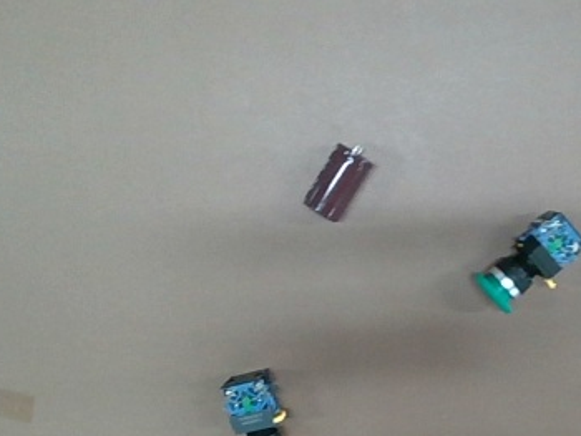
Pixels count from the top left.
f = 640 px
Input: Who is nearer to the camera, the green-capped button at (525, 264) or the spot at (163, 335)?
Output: the green-capped button at (525, 264)
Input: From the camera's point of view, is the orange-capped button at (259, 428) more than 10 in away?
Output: yep
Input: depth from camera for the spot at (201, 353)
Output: 0.513 m
